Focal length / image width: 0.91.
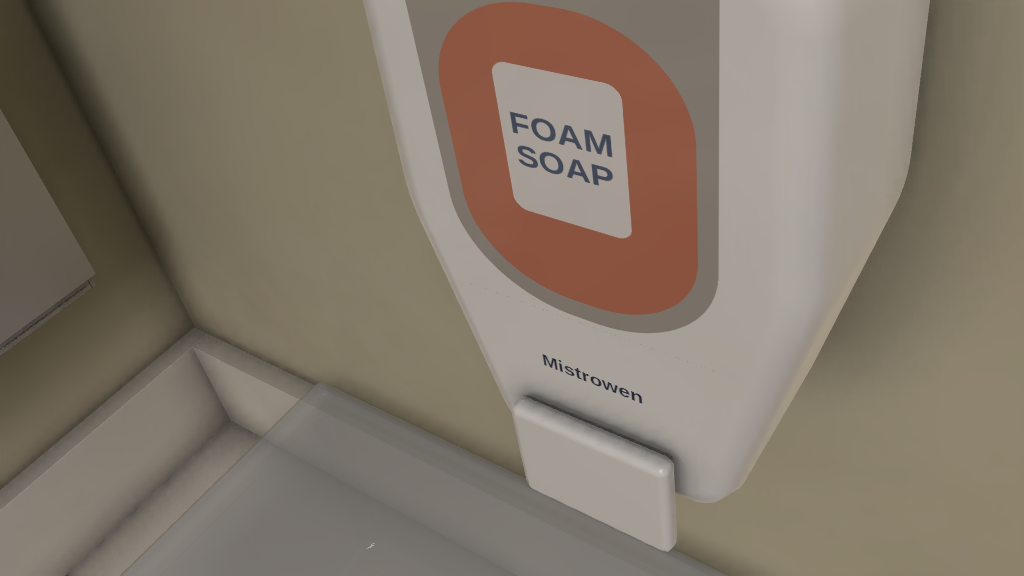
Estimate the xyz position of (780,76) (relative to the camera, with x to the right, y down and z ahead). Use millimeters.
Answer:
(66, -52, 228)

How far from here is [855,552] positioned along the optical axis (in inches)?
19.38

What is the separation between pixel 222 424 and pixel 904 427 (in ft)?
2.133

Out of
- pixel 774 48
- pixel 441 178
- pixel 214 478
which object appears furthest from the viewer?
pixel 214 478

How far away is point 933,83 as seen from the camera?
31.0cm

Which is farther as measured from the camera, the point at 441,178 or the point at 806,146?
the point at 441,178

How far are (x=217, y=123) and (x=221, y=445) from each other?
0.378m

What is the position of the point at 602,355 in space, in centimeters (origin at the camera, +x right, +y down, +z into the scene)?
(3.3, 2.5, 34.2)

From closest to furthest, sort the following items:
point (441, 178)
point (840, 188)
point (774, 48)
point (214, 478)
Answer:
point (774, 48)
point (840, 188)
point (441, 178)
point (214, 478)

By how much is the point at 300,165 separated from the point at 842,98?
0.397 m

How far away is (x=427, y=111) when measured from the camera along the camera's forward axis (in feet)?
1.026

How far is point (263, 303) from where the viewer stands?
0.729m

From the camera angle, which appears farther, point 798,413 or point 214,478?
point 214,478

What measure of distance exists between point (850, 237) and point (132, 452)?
695 mm

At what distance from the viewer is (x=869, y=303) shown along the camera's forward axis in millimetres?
383

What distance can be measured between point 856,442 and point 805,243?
21.4 centimetres

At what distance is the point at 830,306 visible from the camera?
284 mm

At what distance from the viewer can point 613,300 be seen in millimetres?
317

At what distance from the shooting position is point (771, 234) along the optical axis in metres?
0.260

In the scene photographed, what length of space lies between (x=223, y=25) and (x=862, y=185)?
1.258ft

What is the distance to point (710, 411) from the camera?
0.326 metres

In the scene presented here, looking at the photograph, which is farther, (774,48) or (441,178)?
(441,178)

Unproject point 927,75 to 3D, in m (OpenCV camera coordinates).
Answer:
(0.137, -0.070, 0.309)
